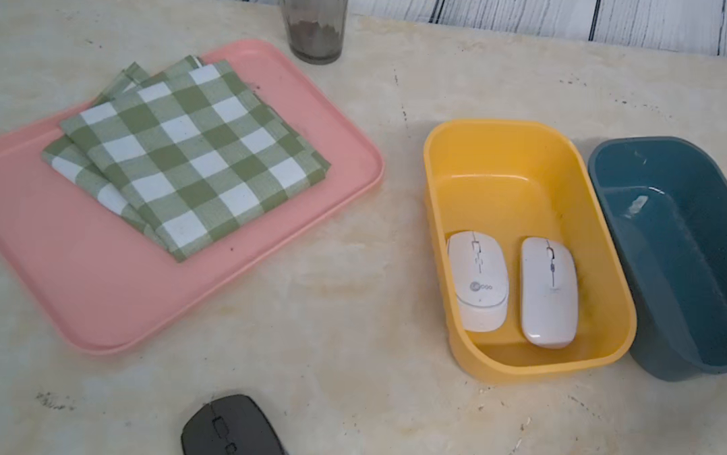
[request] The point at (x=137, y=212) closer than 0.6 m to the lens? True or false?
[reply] True.
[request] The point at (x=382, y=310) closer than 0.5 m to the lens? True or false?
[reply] True.
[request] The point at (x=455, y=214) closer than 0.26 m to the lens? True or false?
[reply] False.
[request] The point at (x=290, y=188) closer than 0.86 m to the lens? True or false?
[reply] True.
